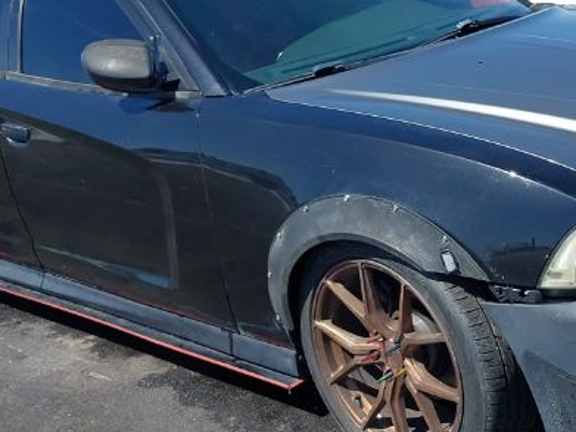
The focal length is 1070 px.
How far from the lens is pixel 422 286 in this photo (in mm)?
2889

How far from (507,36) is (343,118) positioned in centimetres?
92

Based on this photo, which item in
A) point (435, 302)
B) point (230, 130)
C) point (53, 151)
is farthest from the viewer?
point (53, 151)

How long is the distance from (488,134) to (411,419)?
3.19ft

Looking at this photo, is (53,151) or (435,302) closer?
(435,302)

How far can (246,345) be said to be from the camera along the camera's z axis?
362 centimetres

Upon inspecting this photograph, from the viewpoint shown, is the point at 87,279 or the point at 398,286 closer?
the point at 398,286

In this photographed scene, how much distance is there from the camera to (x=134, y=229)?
3.84 metres

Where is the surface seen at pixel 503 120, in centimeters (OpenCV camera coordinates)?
(60, -27, 295)

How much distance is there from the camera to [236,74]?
3.55 m

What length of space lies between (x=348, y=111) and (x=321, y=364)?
2.62ft

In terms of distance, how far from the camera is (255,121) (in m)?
3.34

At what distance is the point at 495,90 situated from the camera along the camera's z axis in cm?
316

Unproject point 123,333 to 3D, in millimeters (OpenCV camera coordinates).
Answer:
(-709, 511, 4769)

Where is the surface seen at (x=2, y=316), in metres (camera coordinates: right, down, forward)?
(-1.34, 0.47, 5.26)

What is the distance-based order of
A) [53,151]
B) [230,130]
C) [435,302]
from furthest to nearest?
[53,151], [230,130], [435,302]

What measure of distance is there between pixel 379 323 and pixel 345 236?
11.7 inches

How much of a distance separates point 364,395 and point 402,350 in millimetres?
328

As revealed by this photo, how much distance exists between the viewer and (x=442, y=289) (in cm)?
284

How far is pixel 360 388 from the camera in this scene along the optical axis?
3372mm

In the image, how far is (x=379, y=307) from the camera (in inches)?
122

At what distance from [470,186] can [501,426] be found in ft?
2.19
